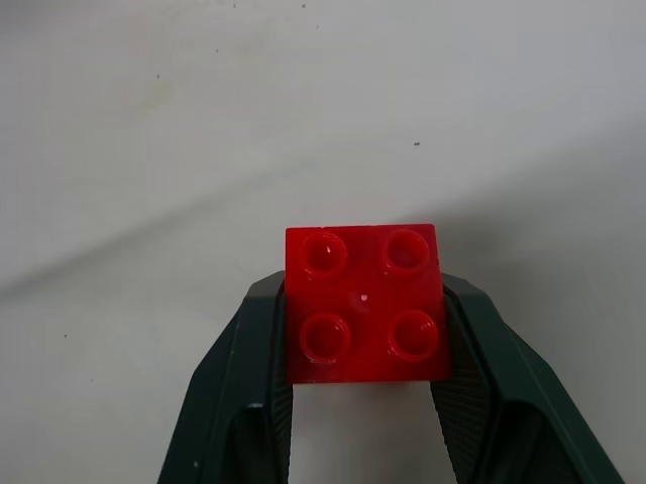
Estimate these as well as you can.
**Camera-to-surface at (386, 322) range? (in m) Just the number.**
0.074

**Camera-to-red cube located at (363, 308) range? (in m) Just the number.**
0.075

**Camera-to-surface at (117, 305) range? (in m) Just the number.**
0.112

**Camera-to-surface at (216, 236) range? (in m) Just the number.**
0.117

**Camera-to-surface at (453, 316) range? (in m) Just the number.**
0.073

